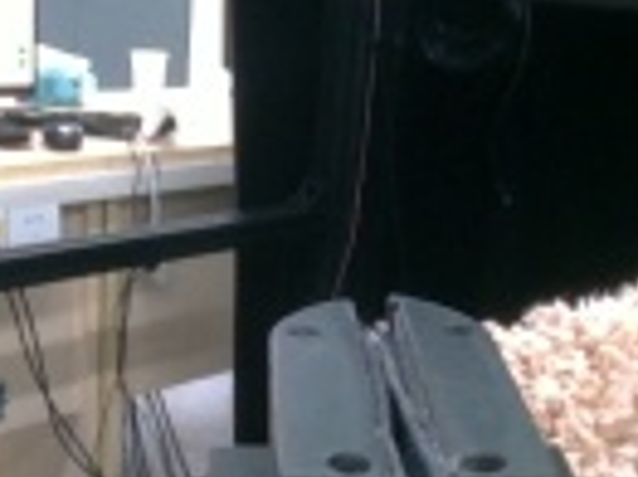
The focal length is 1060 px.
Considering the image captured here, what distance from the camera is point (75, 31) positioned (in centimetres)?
486.5

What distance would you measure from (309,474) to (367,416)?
0.47 inches

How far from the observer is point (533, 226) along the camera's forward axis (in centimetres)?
148.0

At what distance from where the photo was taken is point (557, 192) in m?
1.442

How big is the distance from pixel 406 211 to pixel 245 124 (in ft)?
0.883

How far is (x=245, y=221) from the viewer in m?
1.338

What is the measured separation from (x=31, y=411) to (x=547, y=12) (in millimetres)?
940

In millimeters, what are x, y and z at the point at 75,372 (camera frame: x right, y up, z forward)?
(-381, -210, 1624)

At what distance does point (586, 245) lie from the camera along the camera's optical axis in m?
1.419

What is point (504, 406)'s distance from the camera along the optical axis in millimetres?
89

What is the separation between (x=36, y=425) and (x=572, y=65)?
3.281 feet

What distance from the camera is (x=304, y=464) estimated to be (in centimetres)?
8.0

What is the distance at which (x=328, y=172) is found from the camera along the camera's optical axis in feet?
4.687

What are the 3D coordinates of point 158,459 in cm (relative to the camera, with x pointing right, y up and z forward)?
(-28.7, -39.6, 185.0)

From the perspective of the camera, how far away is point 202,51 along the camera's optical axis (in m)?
5.303

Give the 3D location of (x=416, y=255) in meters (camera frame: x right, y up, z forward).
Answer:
(0.137, -0.027, 1.523)

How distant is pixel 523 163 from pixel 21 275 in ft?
2.303
